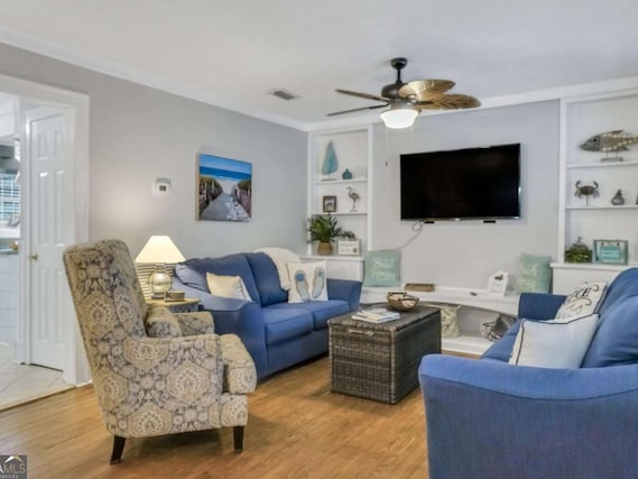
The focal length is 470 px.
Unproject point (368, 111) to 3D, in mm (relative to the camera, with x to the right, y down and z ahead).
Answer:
(534, -1385, 5127)

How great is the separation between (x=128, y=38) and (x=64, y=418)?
2.48m

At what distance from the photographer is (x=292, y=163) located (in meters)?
5.64

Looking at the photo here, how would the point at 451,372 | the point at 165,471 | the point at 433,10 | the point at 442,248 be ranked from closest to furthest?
the point at 451,372 → the point at 165,471 → the point at 433,10 → the point at 442,248

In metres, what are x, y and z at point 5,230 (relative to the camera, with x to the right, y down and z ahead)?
(-4.36, -0.12, 6.52)

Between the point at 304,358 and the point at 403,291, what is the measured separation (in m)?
1.44

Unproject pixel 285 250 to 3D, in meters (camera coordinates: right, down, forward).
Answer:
(-0.36, 0.12, 4.99)

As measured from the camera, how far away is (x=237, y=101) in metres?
4.70

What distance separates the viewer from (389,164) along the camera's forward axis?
5.32 meters

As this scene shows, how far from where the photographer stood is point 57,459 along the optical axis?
237 centimetres

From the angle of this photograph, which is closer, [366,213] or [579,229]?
[579,229]

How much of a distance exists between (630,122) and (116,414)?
4588mm

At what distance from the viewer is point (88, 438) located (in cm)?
262

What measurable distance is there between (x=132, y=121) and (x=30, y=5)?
1.21 metres

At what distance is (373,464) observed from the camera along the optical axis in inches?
92.2

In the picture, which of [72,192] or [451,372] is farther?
[72,192]

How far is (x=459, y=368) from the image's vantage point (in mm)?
1593

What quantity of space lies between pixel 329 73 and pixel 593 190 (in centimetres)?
260

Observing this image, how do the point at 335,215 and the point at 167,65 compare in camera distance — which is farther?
the point at 335,215

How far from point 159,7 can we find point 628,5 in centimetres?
267

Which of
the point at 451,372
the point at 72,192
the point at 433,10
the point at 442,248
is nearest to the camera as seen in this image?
the point at 451,372

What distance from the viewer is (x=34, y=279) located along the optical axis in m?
3.91

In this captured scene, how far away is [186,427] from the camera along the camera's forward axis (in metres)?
2.34
